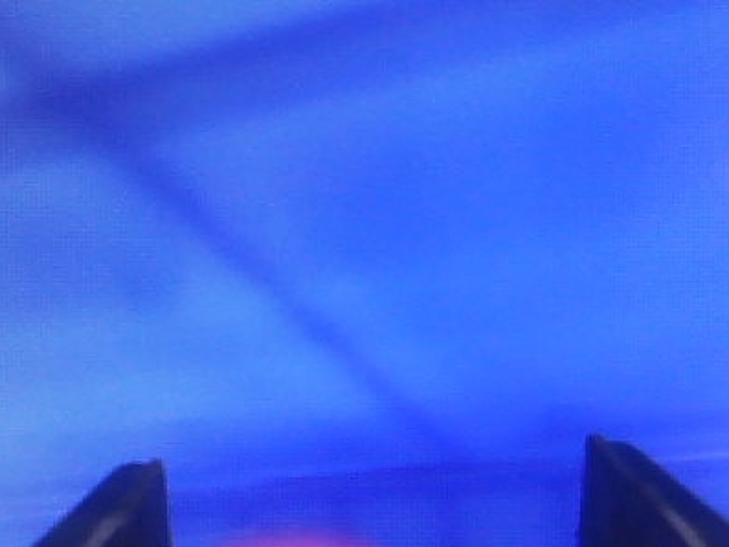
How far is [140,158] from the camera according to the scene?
7.3 centimetres

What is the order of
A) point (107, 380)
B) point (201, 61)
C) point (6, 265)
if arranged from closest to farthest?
1. point (201, 61)
2. point (6, 265)
3. point (107, 380)

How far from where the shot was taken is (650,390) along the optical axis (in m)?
0.12

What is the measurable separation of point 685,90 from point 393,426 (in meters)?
0.08

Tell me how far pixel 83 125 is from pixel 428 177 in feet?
0.09

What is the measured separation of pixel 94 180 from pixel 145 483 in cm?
4.4

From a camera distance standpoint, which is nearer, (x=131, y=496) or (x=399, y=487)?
(x=131, y=496)

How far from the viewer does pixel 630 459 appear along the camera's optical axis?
0.11 meters

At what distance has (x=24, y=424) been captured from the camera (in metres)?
0.14

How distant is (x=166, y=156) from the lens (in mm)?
72

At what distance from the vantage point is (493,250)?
86 mm

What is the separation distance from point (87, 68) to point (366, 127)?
0.80 inches

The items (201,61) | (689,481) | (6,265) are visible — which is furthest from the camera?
(689,481)

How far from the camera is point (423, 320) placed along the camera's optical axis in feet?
0.33

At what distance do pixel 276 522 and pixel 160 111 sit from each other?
11.5cm

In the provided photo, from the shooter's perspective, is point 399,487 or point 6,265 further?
point 399,487

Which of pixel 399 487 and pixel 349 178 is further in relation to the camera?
pixel 399 487

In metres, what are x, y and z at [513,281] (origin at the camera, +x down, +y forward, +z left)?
(0.001, 0.092, -0.015)

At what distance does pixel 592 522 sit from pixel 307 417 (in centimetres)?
4.4

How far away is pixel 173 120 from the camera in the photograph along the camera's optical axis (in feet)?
0.22

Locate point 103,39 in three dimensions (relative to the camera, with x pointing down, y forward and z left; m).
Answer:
(-0.015, 0.059, 0.017)

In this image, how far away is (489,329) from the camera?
0.10 metres

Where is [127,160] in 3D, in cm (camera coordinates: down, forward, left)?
(-0.9, 7.3, 1.9)
